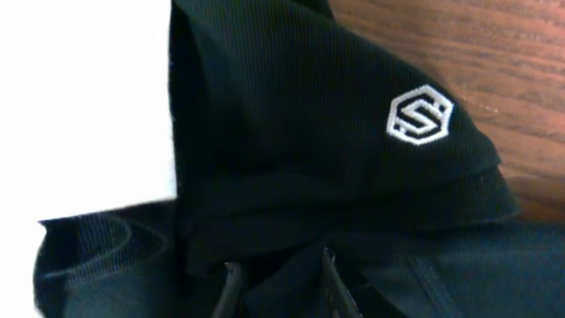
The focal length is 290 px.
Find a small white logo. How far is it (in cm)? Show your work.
Position in the image: (420, 109)
Endpoints: (390, 109), (449, 120)
Span in pixels = √((449 − 390)² + (120 − 109)²) = 60 px
Actual span ≈ 1.7 cm
Depth = focal length × actual span ÷ span in pixels = 290 × 1.7 ÷ 60 = 8.2 cm
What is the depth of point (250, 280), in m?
0.09
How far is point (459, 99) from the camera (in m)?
0.10
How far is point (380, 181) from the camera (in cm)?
8.8
